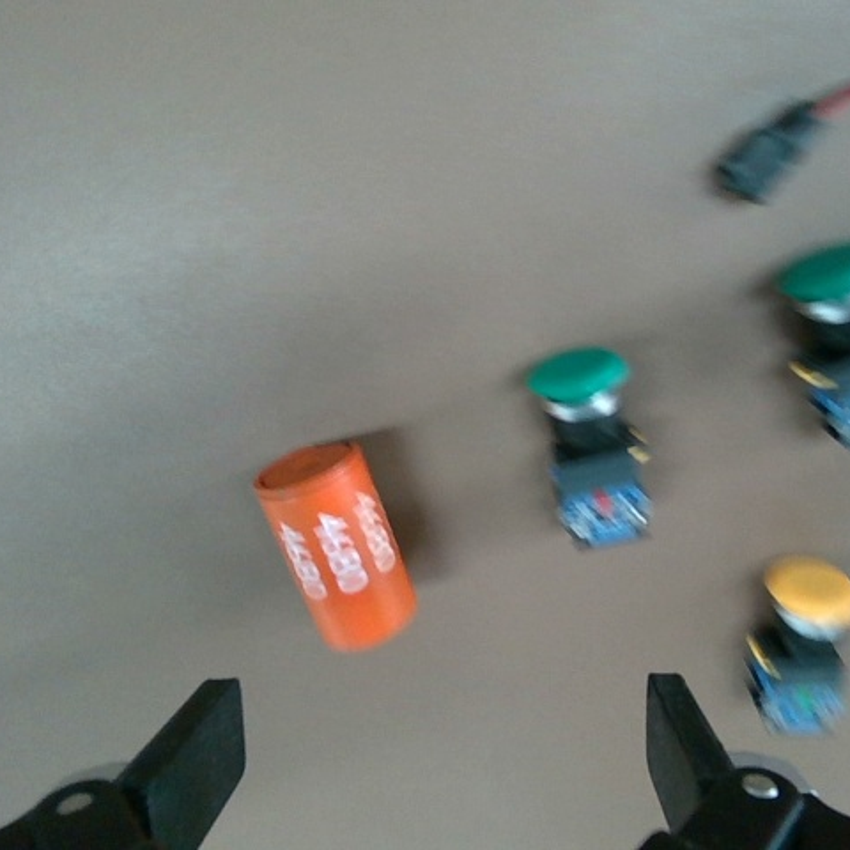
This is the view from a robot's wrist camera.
Where's the orange cylinder near (x=337, y=544) relative to the claw, left or right?
[A] right
[B] left
[B] left

Along the tool's pointing axis, how far past the tip is the orange cylinder near (x=337, y=544)?
[A] 4.4 inches
[B] 6.9 inches
[A] 4.4 inches

I'm the arm. In my wrist camera, how far is the orange cylinder near (x=337, y=544) above or below where I'm pointing? Report lengths in inches.
0.3 inches up

